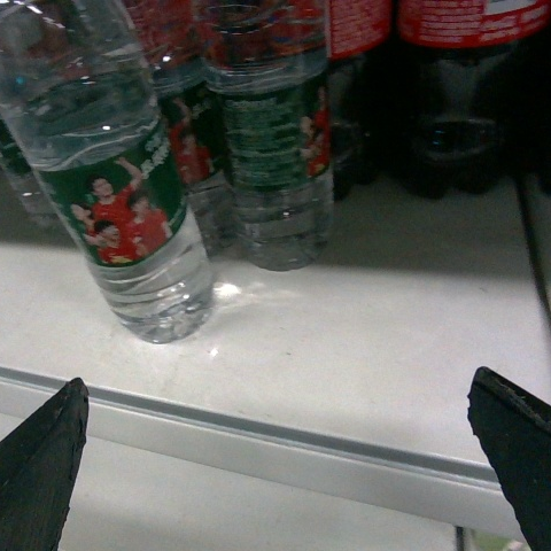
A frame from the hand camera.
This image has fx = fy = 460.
State the gripper-frame displacement from the fingertips to the dark cola bottle seen at (466, 48).
Answer: Right 11.1 centimetres, up 5.9 centimetres, forward 19.4 centimetres
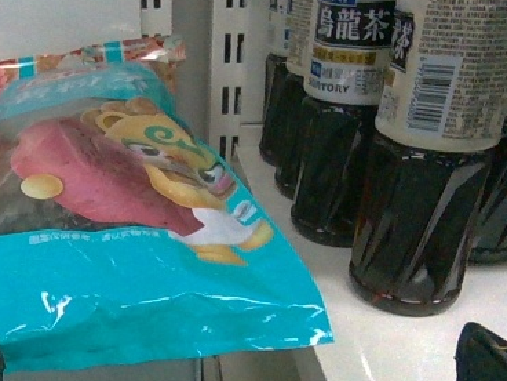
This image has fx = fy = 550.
State the gripper-frame displacement from the fingertips to the bottle seen at (462, 25).
Answer: Right 11.8 centimetres, up 2.8 centimetres, forward 18.2 centimetres
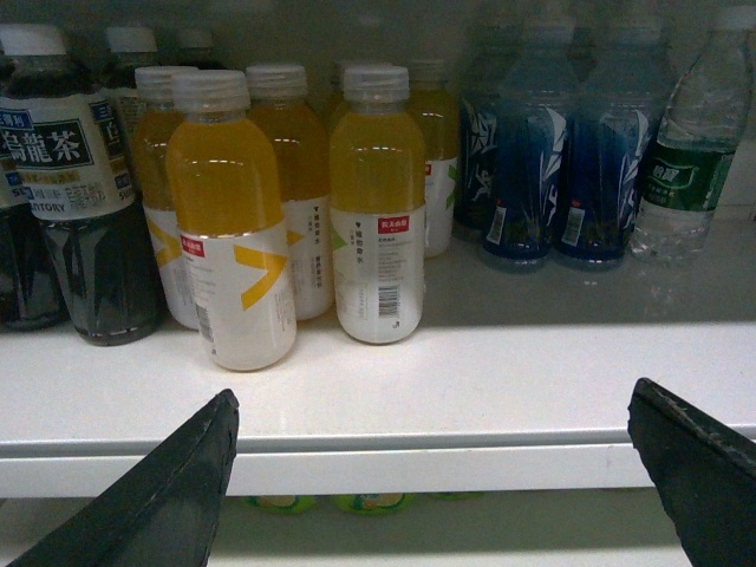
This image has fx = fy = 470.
State the gripper-frame displacement from the fingertips to the bottle seen at (376, 141).
Answer: Left 2.0 centimetres, up 0.7 centimetres, forward 22.1 centimetres
